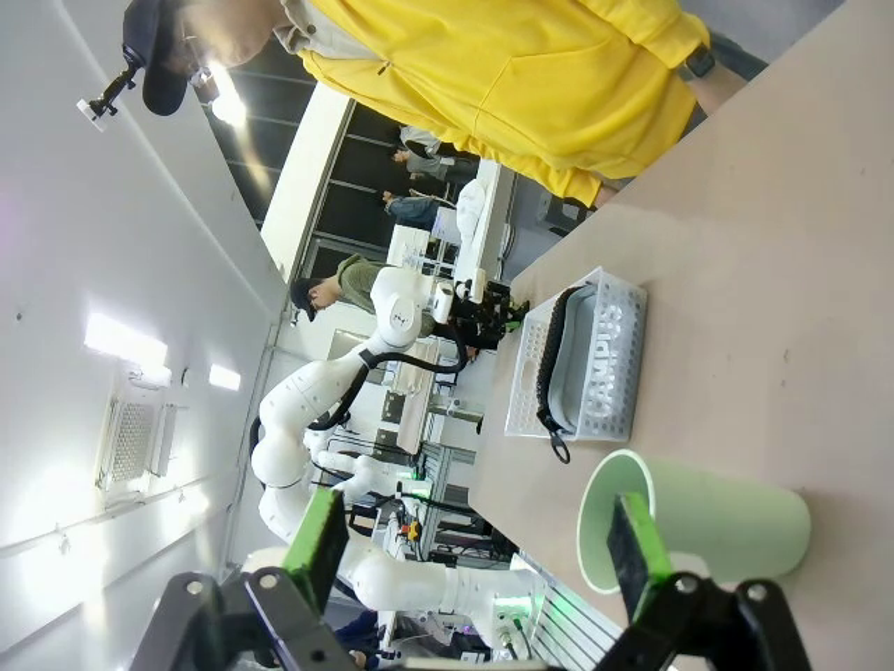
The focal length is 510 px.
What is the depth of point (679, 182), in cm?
57.0
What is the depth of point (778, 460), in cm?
32.9
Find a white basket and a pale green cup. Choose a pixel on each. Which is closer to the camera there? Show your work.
White basket: at (615, 350), depth: about 58.5 cm
Pale green cup: at (706, 529), depth: about 25.1 cm
Compare the depths: 25.1 < 58.5
Closer: pale green cup
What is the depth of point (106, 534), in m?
2.411
